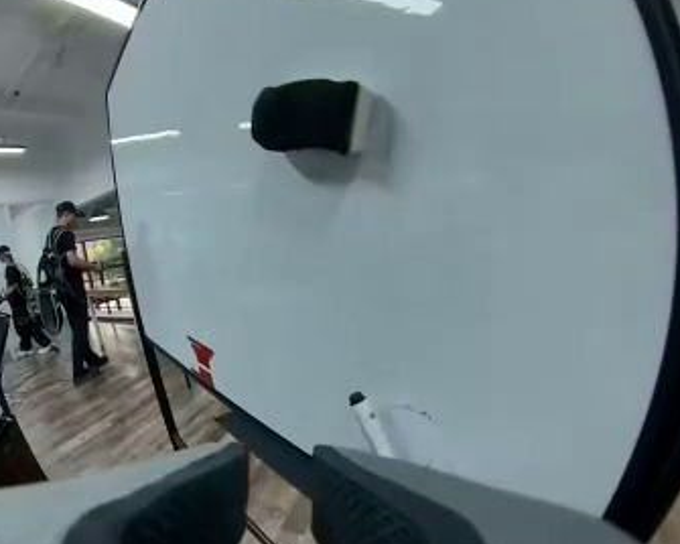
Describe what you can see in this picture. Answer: My two gripper fingers are in front of a whiteboard with a dark eraser and a marker on it, while people stand on a wood-look floor in the background at left.
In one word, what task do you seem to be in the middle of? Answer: Wiping
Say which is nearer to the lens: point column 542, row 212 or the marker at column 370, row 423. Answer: point column 542, row 212
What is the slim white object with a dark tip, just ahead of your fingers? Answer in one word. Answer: Marker
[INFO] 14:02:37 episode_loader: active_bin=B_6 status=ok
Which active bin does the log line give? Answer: B_6
